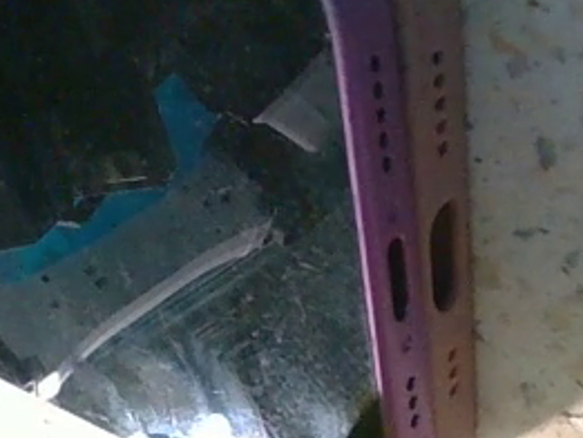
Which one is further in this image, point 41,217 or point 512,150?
point 41,217

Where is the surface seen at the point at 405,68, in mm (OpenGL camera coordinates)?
(10, 13, -77)

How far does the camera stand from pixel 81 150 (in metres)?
0.112

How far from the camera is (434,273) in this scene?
0.290 feet

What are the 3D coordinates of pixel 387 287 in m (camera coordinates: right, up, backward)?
(0.009, -0.006, -0.084)

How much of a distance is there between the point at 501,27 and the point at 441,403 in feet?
0.133

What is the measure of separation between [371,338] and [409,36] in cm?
3.0

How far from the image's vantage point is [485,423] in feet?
0.332

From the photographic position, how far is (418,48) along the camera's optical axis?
0.078 metres

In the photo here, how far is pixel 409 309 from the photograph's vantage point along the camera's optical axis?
0.285 ft

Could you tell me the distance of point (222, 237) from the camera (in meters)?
0.101

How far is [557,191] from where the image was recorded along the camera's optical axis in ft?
0.276

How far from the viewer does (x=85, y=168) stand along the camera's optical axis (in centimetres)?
11.3

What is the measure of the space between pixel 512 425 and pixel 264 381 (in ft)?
0.094

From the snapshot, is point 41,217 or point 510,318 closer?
point 510,318

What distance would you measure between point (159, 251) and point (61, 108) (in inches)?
0.88

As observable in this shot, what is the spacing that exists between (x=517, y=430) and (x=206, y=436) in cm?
4.0

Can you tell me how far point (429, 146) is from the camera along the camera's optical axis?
82 millimetres

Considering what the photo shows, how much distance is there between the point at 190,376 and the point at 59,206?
0.029 meters

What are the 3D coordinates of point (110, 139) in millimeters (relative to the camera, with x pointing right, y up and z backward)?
(-22, 10, -107)

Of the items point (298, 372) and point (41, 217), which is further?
point (41, 217)
